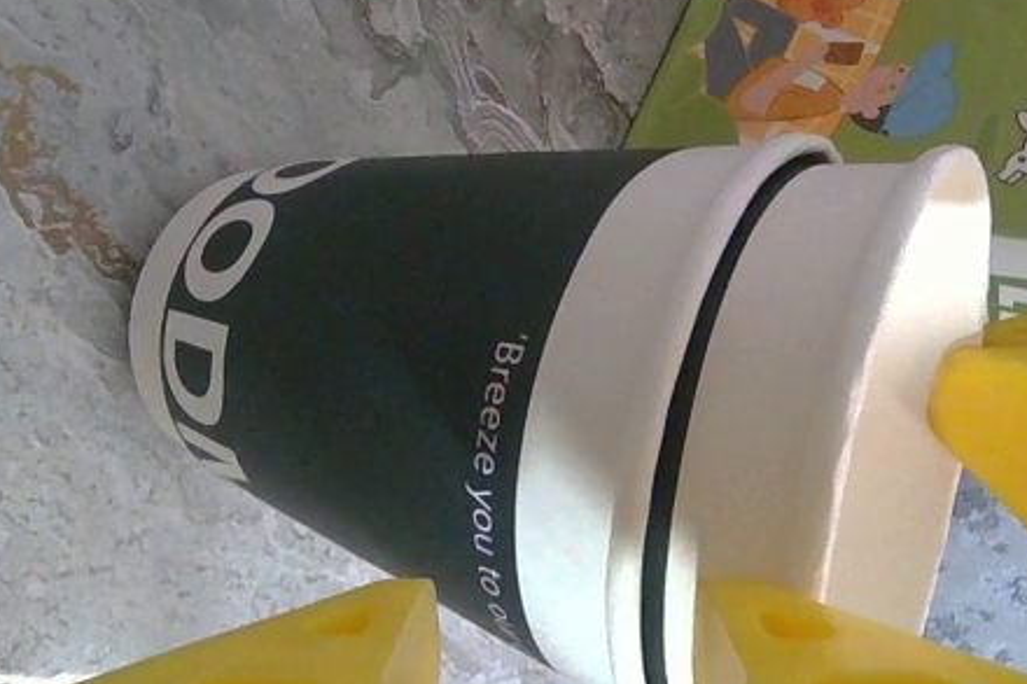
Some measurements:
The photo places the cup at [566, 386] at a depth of 99 mm.
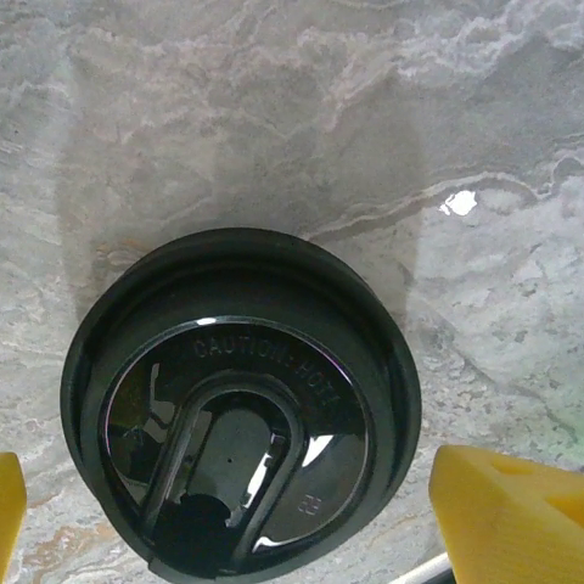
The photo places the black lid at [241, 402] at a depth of 102 mm.
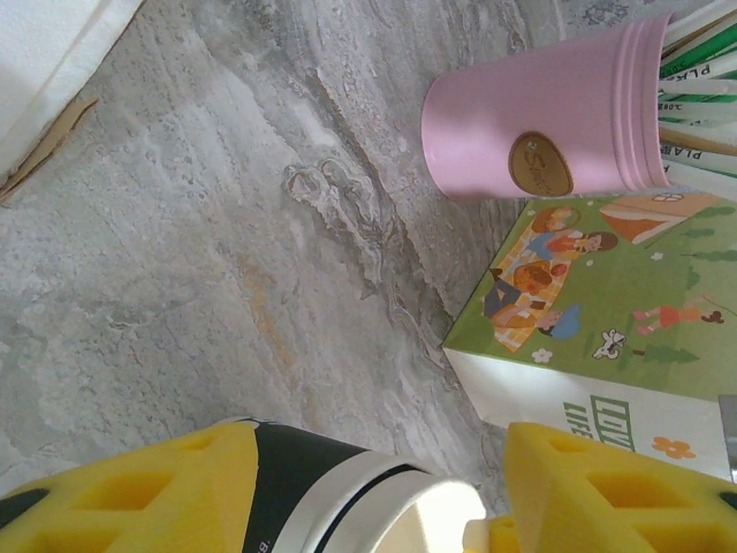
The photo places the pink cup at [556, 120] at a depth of 275 mm.
